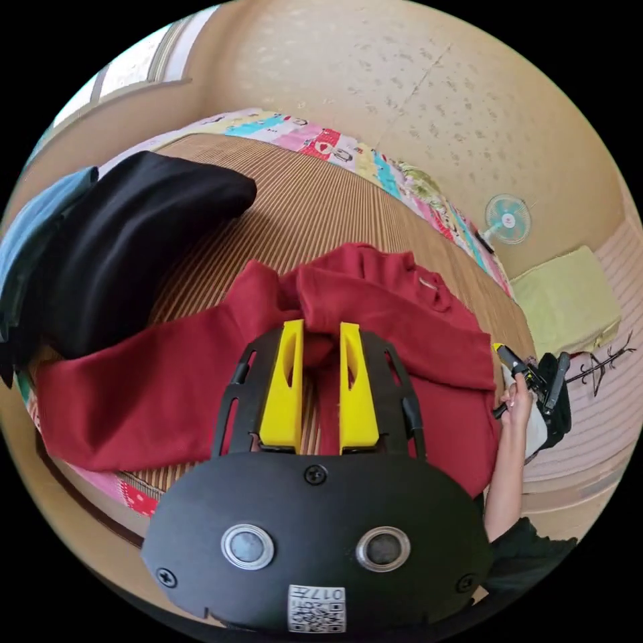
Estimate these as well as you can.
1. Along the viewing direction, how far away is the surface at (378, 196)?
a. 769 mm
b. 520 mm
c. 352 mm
b.
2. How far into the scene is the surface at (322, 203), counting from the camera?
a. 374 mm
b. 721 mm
a.
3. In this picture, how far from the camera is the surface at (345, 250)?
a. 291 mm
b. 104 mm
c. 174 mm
a.
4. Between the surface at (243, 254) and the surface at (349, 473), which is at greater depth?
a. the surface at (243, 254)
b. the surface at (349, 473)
a.
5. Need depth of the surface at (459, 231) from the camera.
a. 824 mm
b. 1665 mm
a.
